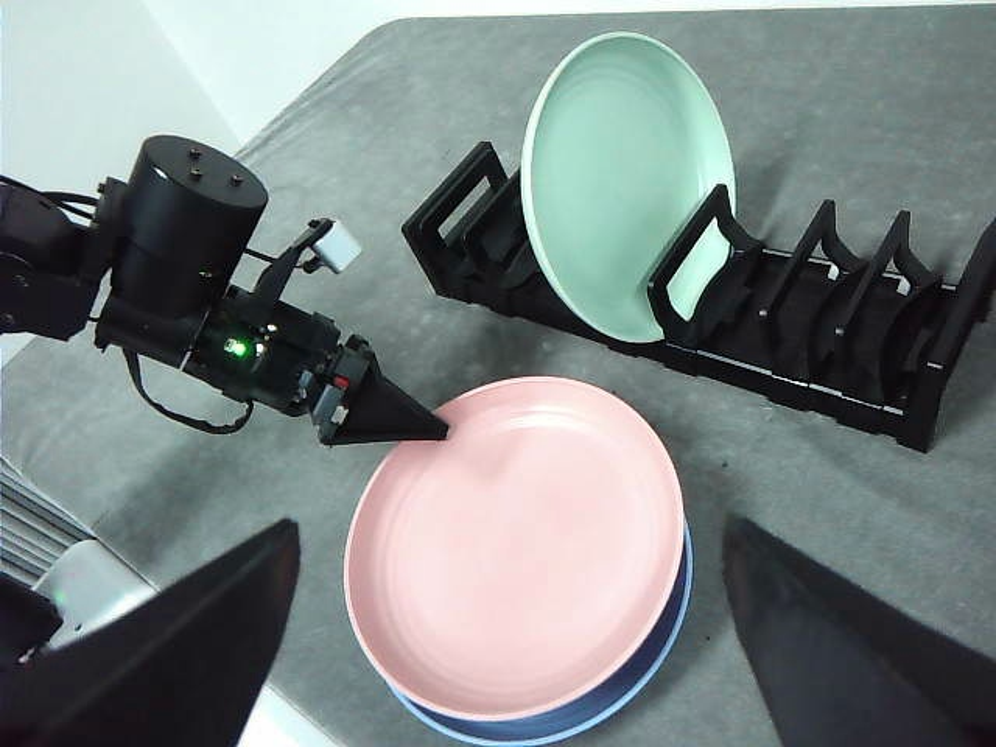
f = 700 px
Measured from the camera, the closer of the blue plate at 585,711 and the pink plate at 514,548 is the blue plate.
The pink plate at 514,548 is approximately 0.203 m in width.
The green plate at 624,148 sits 0.477 m from the camera.
